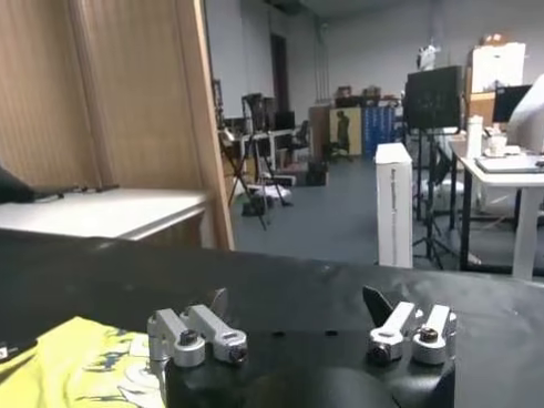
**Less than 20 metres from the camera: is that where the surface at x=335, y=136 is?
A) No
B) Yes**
B) Yes

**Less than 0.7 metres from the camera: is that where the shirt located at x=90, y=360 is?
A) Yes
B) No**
A) Yes

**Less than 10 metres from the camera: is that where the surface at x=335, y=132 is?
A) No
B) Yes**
B) Yes

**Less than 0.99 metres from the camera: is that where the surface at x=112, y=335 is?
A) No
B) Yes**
B) Yes

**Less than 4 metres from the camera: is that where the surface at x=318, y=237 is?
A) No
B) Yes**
B) Yes

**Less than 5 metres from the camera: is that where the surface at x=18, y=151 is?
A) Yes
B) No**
A) Yes

